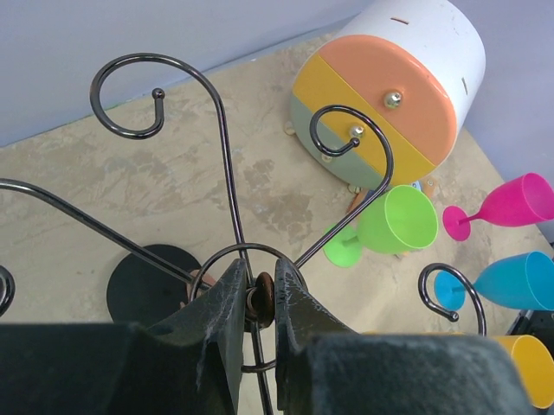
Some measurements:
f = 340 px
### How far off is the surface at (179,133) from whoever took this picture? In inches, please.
I'd say 20.2 inches.

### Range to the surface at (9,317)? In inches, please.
14.5 inches, roughly.

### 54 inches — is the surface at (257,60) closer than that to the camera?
Yes.

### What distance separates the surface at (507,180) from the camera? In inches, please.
31.8 inches, roughly.

